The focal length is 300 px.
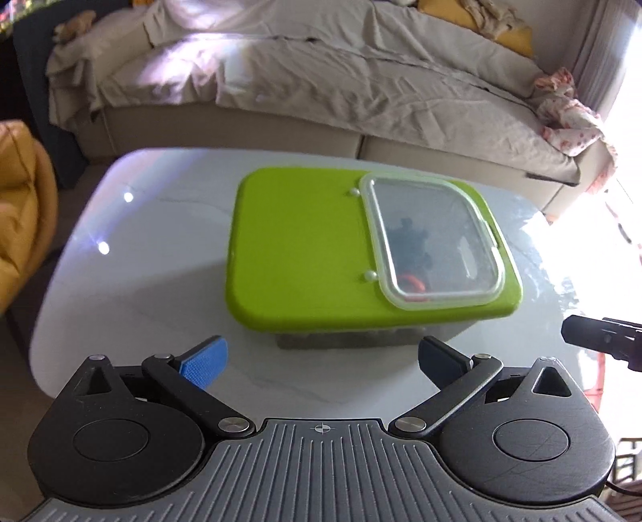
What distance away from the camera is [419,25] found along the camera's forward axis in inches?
42.14

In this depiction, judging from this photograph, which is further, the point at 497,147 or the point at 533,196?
the point at 533,196

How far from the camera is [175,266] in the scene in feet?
1.501

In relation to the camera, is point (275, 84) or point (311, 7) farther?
point (311, 7)

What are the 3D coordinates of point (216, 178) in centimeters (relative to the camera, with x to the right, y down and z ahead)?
(-21.8, -18.5, 58.4)

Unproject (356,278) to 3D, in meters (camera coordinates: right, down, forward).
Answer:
(0.037, 0.012, 0.315)

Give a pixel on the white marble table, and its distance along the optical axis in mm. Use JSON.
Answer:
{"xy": [140, 304], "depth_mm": 410}

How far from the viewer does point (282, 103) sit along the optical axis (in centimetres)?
90.7

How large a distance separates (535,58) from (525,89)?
27.3cm

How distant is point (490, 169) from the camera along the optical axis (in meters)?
1.084

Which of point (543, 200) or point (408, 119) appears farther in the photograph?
point (543, 200)

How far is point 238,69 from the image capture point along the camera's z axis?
854 mm

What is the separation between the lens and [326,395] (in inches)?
15.10

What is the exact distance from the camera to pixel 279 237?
0.332m

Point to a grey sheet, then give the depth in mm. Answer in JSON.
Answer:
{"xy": [321, 80], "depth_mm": 880}

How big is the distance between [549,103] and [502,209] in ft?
3.434

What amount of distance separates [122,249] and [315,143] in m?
0.805

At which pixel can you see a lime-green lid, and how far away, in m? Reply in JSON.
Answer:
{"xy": [304, 257], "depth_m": 0.322}

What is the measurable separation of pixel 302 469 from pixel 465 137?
3.964 feet

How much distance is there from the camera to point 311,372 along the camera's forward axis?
400mm
